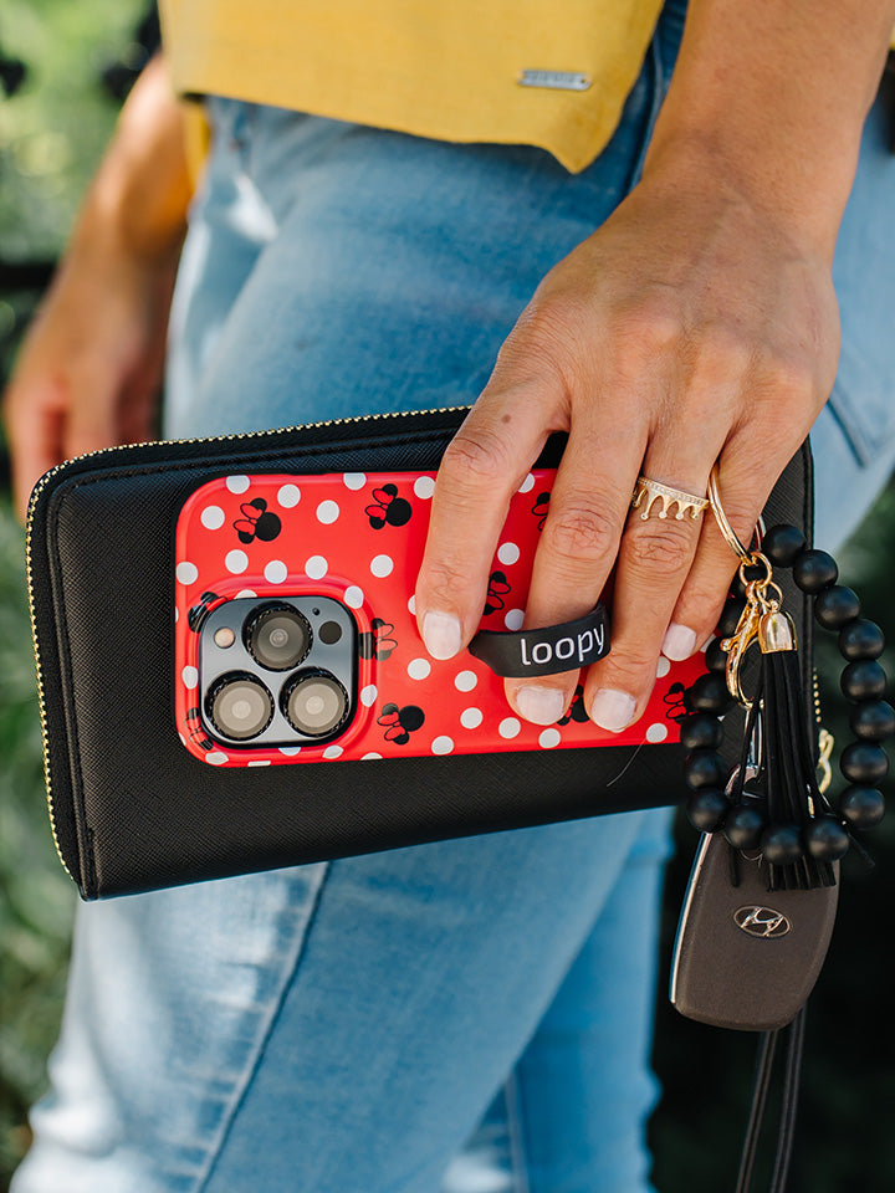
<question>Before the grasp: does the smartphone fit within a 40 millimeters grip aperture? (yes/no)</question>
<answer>No</answer>
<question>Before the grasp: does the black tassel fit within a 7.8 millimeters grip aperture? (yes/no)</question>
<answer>No</answer>
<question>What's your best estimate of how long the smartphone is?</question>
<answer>134 millimeters</answer>
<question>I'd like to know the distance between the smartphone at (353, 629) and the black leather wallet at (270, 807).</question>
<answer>52 millimeters</answer>
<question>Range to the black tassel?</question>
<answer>421 millimeters</answer>
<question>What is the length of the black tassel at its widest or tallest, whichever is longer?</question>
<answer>69 millimeters</answer>
